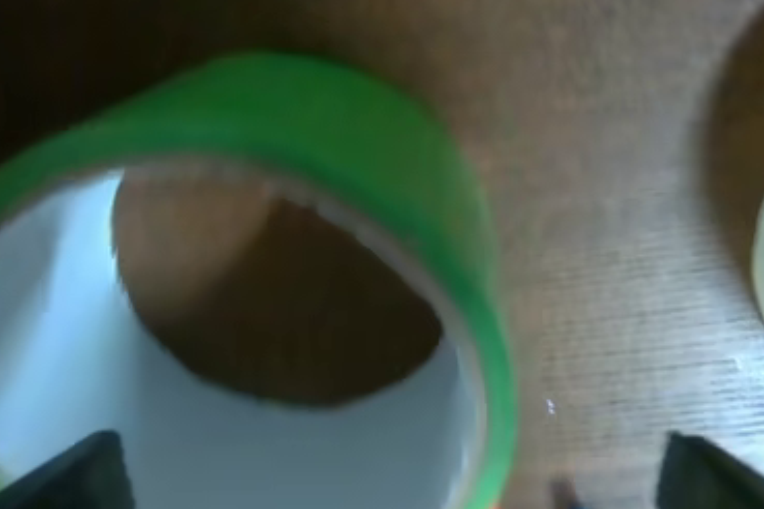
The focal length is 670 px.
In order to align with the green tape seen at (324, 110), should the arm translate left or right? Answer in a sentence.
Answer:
To center on the green tape seen at (324, 110), the arm must translate left.
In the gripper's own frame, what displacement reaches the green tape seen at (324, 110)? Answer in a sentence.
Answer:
The TCP reaches the green tape seen at (324, 110) after a tool-frame translation of 0.011 m to the left, 0.044 m up and 0.026 m forward.
